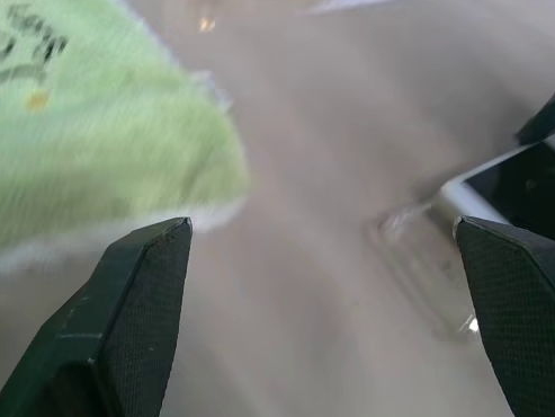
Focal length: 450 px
- Please determine whether the spot at (x=107, y=176) is closer to the camera than the spot at (x=26, y=37). (Y/N)
- Y
- How far apart, point to point, are the spot at (x=26, y=37) and the spot at (x=287, y=374) (centimeters)? Roughly is fine. Spell it out.
- Fifteen centimetres
- Report the point-to-point distance between the spot at (x=374, y=409) and the spot at (x=92, y=330). Give it in centimeters. Roughly is fine. Spell it out.
- Eleven centimetres
- Tell me the distance from the camera to the spot at (x=329, y=211). Give it in centimeters. Roughly is fine. Spell it out.
- Nineteen centimetres
- Are the camera and the spot at (x=374, y=409) more than 30 centimetres apart? (Y/N)
- N
- Need depth of the spot at (x=75, y=89) from the camera. Give it in centimeters. Roughly is fine. Spell it out.
- Fifteen centimetres
- hey which is further back, the spot at (x=92, y=330) or the spot at (x=287, y=374)
- The spot at (x=287, y=374)
- Measure the spot at (x=329, y=211) to the spot at (x=107, y=176), straight line. Give it in centimeters. Roughly is fine. Spell it out.
- Nine centimetres
